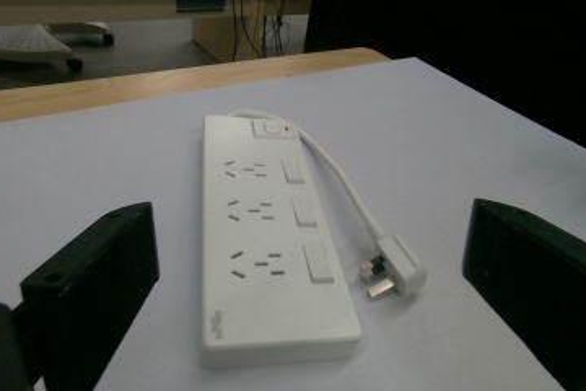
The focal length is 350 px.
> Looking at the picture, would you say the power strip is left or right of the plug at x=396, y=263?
Left
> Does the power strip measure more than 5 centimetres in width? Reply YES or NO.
YES
